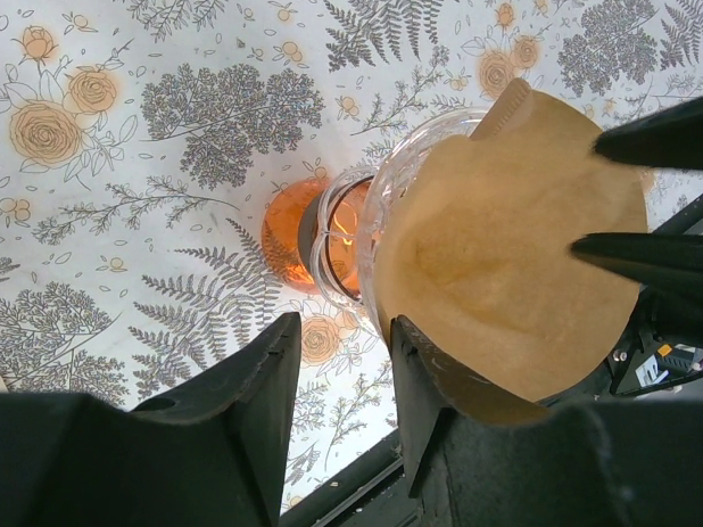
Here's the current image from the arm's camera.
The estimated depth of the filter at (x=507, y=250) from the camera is 19.5cm.
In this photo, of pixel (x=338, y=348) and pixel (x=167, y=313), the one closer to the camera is pixel (x=167, y=313).
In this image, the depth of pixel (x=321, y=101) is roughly 35.0cm.
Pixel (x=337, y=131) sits 35.7cm from the camera.
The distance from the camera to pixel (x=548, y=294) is 18.1cm.
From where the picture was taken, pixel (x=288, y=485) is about 36.5cm away.
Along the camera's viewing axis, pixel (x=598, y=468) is 3.3cm out.
